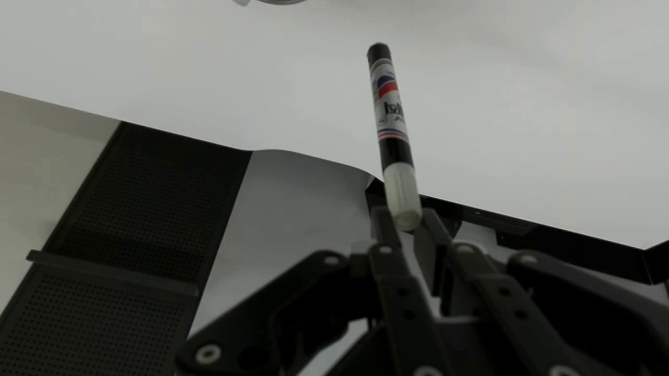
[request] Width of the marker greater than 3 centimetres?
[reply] No.
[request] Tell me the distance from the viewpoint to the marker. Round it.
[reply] About 20 centimetres.
